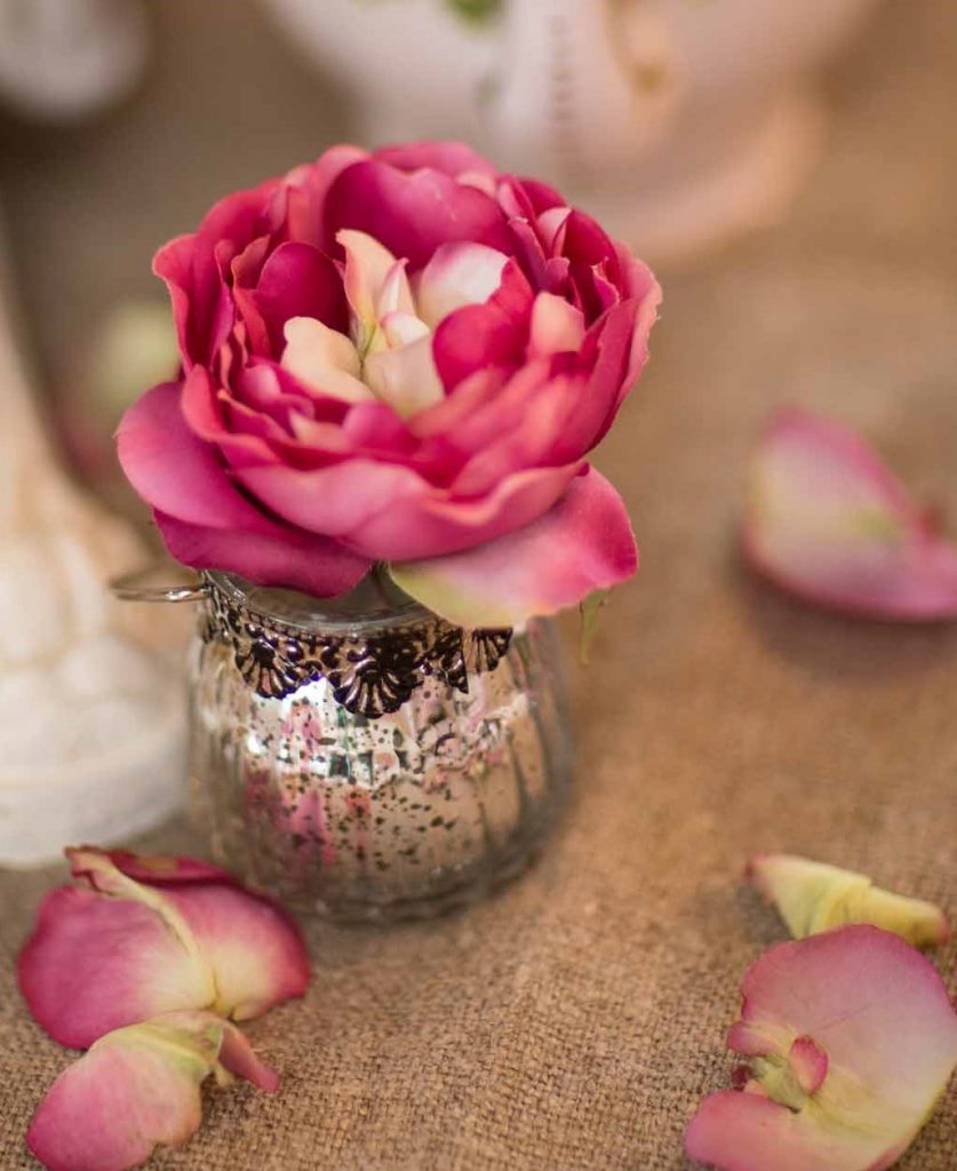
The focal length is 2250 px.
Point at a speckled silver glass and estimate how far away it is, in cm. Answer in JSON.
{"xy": [373, 749], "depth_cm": 38.7}
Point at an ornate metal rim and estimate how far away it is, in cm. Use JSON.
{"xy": [349, 651], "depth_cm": 37.2}
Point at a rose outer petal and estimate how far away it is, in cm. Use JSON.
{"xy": [153, 948], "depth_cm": 38.9}
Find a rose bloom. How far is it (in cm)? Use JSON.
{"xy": [395, 387], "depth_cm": 35.1}
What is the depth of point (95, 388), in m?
0.519
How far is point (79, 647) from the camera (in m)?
0.441
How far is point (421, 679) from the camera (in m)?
0.379
